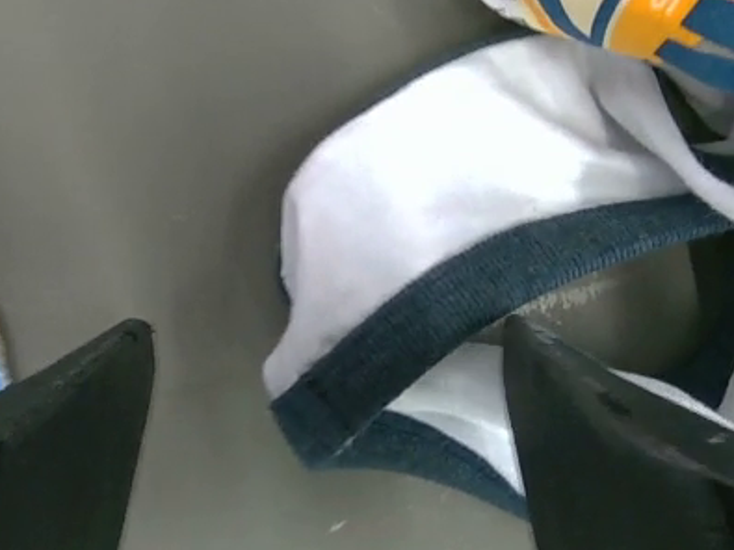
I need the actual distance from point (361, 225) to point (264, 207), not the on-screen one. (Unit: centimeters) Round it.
around 3 cm
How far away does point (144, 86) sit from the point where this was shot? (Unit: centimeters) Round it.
around 16 cm
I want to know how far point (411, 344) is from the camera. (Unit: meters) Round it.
around 0.14 m
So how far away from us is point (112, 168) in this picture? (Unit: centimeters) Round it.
around 16 cm
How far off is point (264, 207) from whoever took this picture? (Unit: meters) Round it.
around 0.17 m
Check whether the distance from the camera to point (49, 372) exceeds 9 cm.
yes
